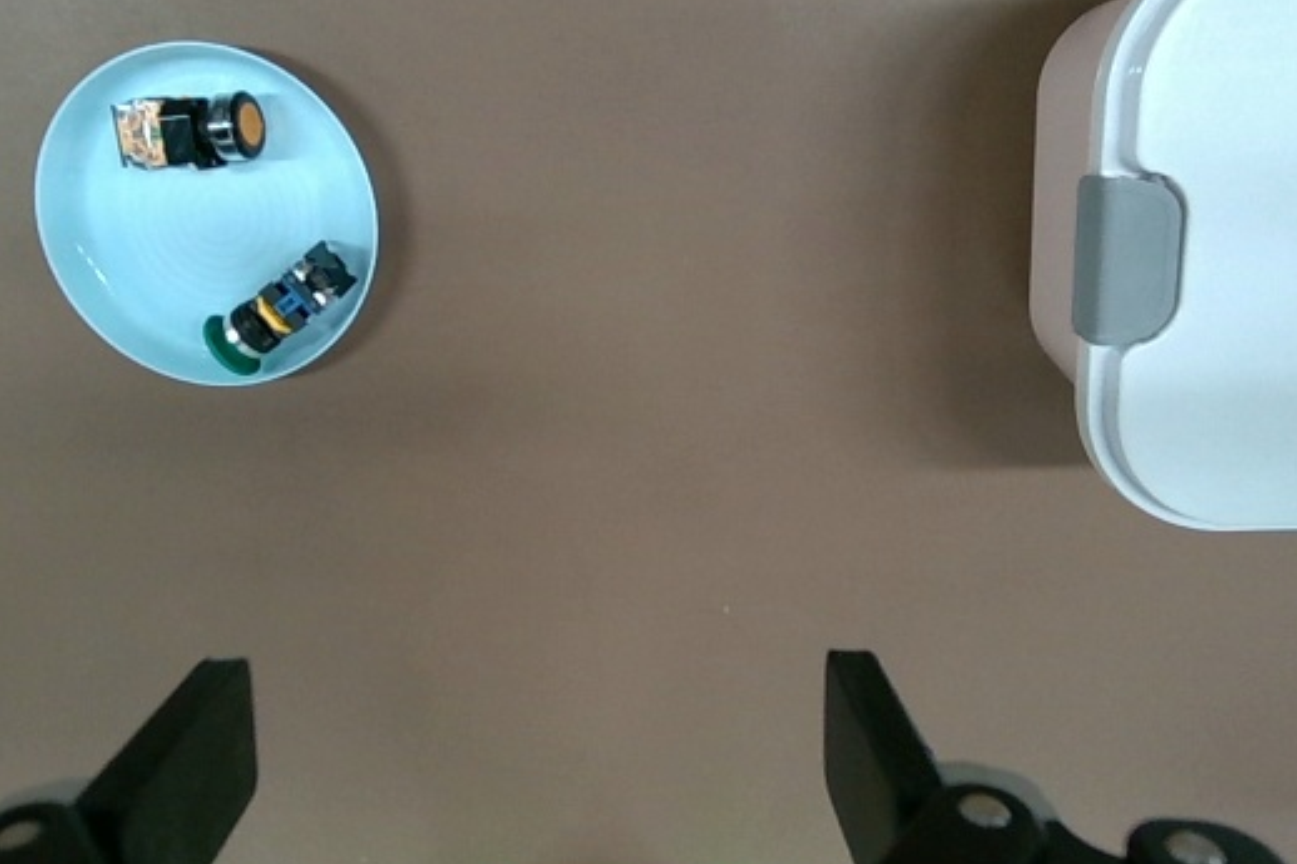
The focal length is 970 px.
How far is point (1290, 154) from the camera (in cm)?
34.7
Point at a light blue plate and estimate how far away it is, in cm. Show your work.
Position in the image: (156, 251)
Endpoints: (206, 43), (206, 384)
Apparent span = 384 - 43 = 341 px
Actual span: about 18.4 cm
Distance = focal length * actual span / apparent span = 970 * 18.4 / 341 = 52.3 cm
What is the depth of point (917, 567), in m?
0.570
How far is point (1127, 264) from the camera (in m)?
0.358
